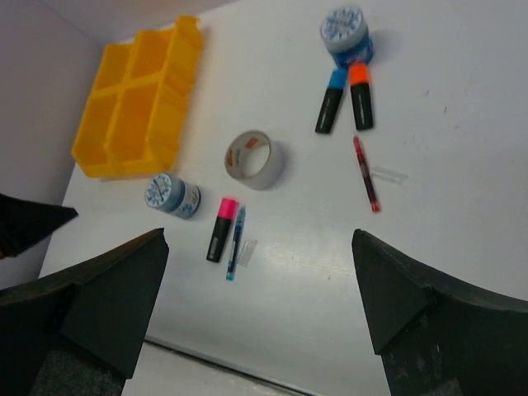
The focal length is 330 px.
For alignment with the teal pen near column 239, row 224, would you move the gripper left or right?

left

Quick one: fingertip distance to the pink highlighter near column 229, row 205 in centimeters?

The gap is 37.9 centimeters.

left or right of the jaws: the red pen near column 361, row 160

Right, judging by the image.

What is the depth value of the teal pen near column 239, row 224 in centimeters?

51.4 centimeters.

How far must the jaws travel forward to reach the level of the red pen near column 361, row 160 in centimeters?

24.4 centimeters.

